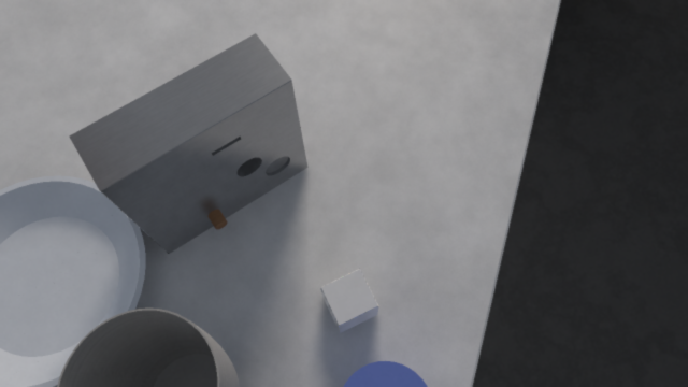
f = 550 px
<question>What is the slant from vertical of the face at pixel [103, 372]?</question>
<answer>about 4°</answer>
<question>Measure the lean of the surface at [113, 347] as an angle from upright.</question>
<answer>about 3°</answer>
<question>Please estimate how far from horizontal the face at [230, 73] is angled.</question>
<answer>about 0°</answer>
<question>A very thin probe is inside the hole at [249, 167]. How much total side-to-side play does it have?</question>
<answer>about 2 centimeters</answer>
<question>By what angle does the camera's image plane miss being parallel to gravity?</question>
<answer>about 67°</answer>
